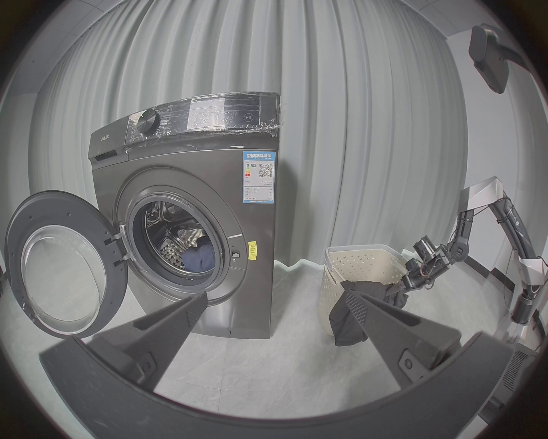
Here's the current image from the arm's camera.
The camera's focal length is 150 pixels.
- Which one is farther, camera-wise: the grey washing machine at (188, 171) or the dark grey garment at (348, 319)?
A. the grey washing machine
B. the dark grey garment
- B
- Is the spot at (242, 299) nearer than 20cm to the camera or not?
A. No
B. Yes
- A
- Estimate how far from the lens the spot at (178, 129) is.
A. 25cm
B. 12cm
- A
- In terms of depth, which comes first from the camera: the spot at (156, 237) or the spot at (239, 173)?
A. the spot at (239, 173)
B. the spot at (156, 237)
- A
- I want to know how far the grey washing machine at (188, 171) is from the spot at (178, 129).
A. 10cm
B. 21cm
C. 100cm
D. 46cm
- A
